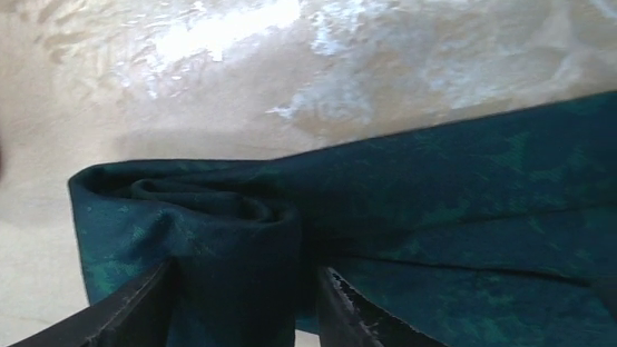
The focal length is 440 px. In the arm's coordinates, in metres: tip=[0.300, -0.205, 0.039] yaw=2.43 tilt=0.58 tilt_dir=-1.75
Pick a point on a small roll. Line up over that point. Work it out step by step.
Small roll: at (238, 267)
Spot straight below the gripper: (243, 275)
Offset right in the image ~ 0.005 m
Offset up in the image ~ 0.012 m
Image right, in the arm's axes = (cos(yaw), sin(yaw)) = (cos(2.43), sin(2.43)) = (-0.757, 0.653)
Image up, in the arm's axes = (-sin(yaw), cos(yaw)) = (-0.653, -0.757)
Move = offset right * image right + offset up * image up = 0.005 * (-0.757, 0.653) + 0.012 * (-0.653, -0.757) = (-0.012, -0.006) m
Target = tip + move = (0.300, -0.205) + (-0.012, -0.006) = (0.288, -0.211) m
Distance to move = sqrt((-0.012)**2 + (-0.006)**2) = 0.013 m
Lined up before moving (within 0.02 m)? 0.013 < 0.02, so yes
